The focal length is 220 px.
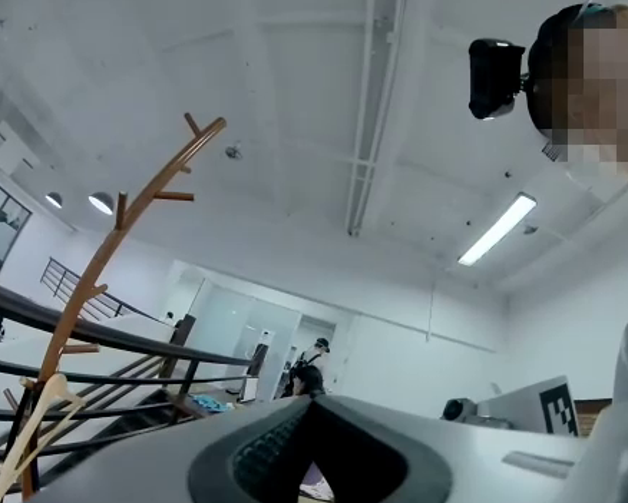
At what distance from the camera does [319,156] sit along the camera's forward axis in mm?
2810

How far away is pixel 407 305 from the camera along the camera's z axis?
305.1 centimetres

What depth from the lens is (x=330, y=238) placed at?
3584 mm

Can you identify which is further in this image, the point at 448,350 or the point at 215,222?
the point at 215,222

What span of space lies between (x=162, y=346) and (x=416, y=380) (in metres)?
3.128

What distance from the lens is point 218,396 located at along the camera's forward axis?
1386 millimetres

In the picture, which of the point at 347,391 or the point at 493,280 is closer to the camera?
the point at 347,391

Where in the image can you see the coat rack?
[105, 285]

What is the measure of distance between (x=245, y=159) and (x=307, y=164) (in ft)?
3.163

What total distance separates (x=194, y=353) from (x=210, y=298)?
3992 mm

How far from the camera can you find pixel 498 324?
9.474 ft

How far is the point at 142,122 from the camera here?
2.774 meters

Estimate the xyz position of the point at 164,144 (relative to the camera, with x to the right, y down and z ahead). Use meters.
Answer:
(-2.480, -1.911, 3.176)

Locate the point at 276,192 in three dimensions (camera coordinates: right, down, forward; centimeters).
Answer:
(-59.6, -94.2, 345.2)

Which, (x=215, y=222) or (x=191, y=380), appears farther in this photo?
(x=215, y=222)

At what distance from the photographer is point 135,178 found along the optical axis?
3.673 metres

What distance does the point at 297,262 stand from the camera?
3.366 metres

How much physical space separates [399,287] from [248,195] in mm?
3023
